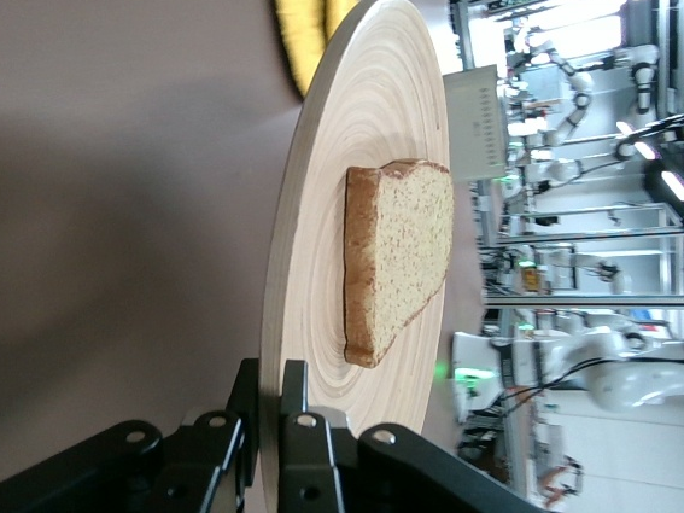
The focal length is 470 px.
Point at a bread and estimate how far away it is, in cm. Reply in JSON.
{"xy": [398, 226], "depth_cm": 27.8}
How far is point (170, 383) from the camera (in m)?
0.326
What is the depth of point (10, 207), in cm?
23.7
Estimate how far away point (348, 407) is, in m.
0.273
